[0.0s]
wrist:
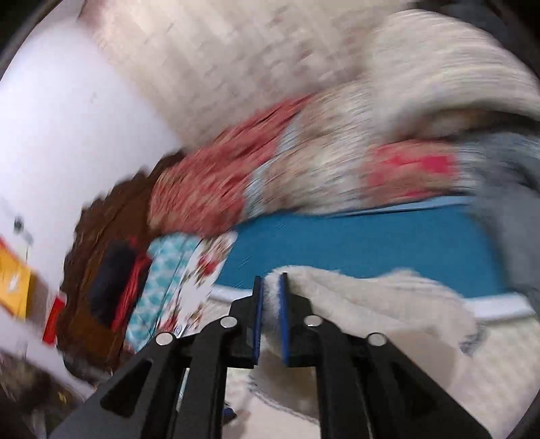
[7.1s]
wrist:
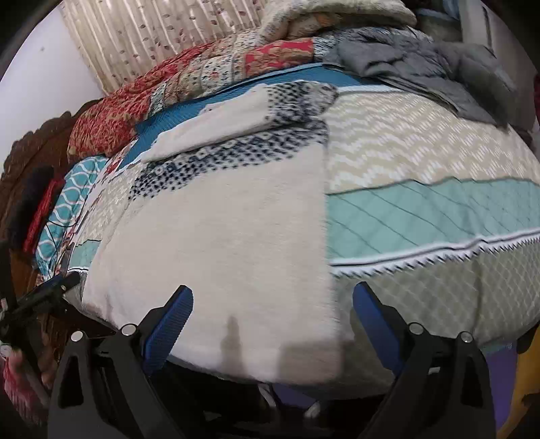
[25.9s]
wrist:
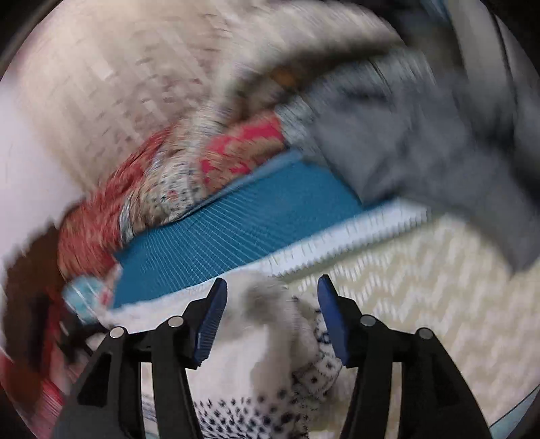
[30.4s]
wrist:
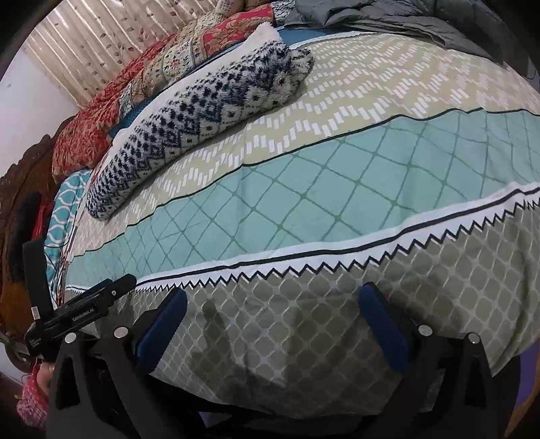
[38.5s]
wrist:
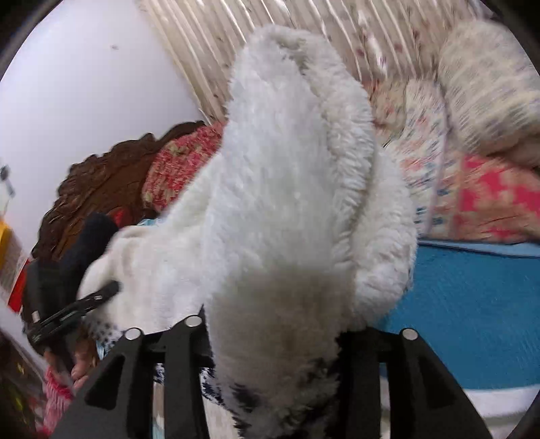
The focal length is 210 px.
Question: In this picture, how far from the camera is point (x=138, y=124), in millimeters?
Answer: about 889 mm

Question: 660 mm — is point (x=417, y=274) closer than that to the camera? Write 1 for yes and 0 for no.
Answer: 1

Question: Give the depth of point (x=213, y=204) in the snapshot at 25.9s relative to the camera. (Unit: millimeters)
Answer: about 566 mm

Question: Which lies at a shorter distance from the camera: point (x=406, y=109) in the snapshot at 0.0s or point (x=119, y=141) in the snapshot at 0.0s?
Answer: point (x=406, y=109) in the snapshot at 0.0s

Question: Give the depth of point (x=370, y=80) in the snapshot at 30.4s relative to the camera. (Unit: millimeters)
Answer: about 149 mm

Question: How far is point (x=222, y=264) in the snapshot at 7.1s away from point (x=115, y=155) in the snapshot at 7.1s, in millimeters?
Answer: about 1051 mm

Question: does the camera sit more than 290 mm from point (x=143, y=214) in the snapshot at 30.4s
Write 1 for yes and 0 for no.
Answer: 0

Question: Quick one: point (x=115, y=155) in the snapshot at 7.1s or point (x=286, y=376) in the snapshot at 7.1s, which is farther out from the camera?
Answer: point (x=115, y=155) in the snapshot at 7.1s

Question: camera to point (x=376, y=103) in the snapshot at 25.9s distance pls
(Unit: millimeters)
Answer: about 310 mm

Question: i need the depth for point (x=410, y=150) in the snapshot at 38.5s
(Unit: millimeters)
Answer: about 323 mm

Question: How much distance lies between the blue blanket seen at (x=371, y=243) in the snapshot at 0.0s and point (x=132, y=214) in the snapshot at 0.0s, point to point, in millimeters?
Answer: about 1189 mm

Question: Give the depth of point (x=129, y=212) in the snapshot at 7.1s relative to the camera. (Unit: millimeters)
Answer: about 327 mm

